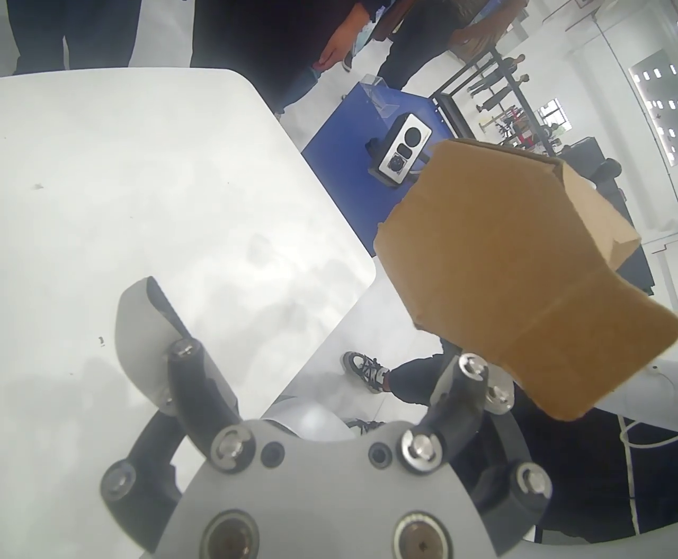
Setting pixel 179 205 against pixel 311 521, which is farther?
pixel 179 205

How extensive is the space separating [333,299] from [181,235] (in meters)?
0.298

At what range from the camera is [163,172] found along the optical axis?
1.288 feet

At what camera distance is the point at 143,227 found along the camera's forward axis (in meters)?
0.350

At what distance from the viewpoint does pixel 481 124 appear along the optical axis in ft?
13.867

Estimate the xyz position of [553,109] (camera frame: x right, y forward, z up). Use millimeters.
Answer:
(4296, 4482, 3248)

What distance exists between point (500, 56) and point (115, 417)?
196.6cm

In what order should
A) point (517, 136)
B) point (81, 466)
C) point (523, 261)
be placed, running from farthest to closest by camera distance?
point (517, 136) → point (81, 466) → point (523, 261)

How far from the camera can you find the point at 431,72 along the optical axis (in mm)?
3450

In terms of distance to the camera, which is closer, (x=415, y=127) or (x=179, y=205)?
(x=415, y=127)

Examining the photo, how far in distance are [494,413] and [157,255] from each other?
409 mm

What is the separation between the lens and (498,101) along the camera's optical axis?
394.2 cm

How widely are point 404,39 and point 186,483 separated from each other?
2332mm

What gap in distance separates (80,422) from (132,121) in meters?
0.429

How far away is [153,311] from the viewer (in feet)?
0.254

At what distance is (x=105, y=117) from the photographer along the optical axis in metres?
0.359

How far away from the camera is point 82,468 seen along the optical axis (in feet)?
0.764

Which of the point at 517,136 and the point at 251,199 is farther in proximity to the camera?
the point at 517,136

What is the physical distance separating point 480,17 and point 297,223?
75.60 inches

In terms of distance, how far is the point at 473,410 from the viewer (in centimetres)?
6.7

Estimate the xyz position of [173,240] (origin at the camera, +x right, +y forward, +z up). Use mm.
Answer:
(-232, 370, 57)

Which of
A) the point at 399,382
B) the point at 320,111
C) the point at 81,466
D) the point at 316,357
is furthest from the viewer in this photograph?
the point at 320,111

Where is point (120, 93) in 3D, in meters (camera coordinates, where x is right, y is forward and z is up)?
(-0.342, 0.383, 0.302)
